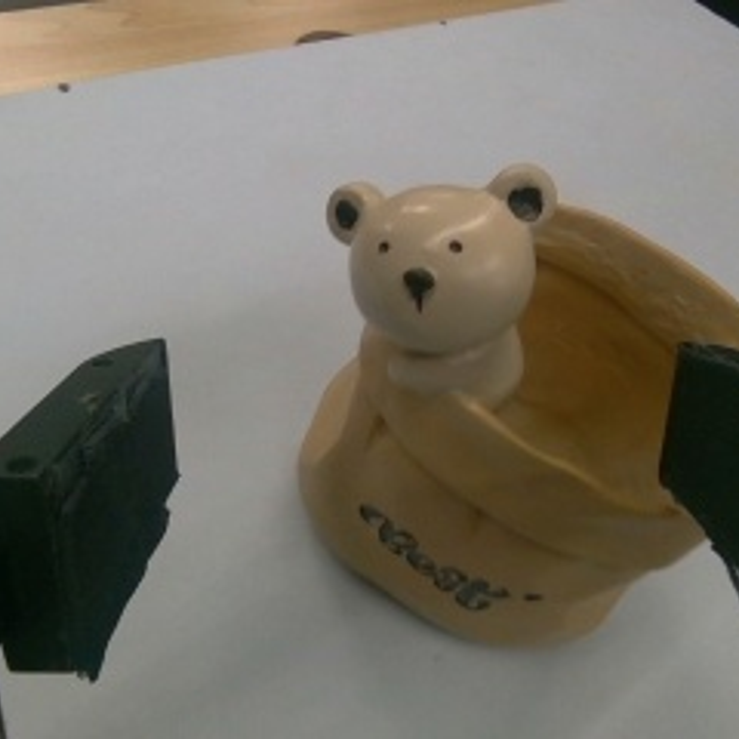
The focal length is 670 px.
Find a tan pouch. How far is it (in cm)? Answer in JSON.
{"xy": [497, 512], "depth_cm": 11.4}
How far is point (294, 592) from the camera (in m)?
0.162
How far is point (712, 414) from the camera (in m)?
0.087
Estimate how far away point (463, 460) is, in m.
0.112
